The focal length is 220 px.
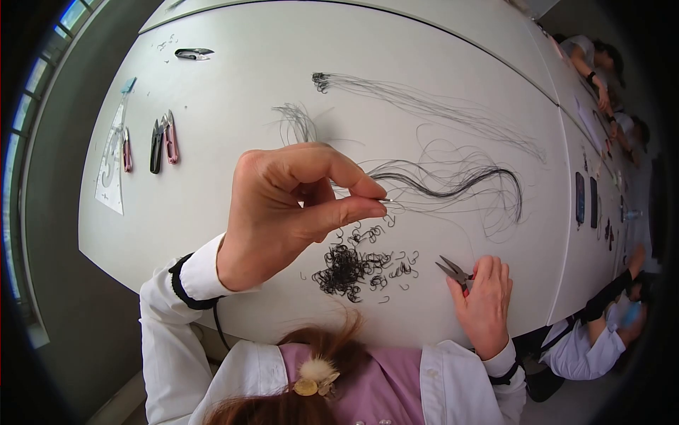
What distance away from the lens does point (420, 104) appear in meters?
0.279

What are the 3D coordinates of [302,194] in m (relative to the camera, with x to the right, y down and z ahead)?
(-0.023, -0.010, 0.147)

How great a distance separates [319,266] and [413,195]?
151mm

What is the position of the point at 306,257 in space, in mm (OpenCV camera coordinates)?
(-36, 59, 261)

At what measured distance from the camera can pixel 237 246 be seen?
11.6cm

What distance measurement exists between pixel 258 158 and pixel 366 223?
185 mm

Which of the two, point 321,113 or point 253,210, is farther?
point 321,113

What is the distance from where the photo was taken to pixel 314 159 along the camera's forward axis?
108mm

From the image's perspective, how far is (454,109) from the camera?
0.285 metres

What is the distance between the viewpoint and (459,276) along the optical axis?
0.255m

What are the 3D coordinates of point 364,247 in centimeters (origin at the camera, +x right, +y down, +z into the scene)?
(3.5, 4.8, 26.6)

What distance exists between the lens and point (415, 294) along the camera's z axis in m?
0.271

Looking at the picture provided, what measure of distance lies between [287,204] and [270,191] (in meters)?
0.014

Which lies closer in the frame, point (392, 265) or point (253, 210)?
point (253, 210)

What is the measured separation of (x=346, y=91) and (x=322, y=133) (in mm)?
73

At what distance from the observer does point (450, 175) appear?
10.87 inches

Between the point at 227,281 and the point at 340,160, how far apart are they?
0.343 feet

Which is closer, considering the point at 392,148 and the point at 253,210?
the point at 253,210

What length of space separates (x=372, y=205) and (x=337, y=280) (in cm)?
16.2

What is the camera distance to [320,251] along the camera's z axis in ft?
0.856

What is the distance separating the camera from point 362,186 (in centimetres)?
12.0
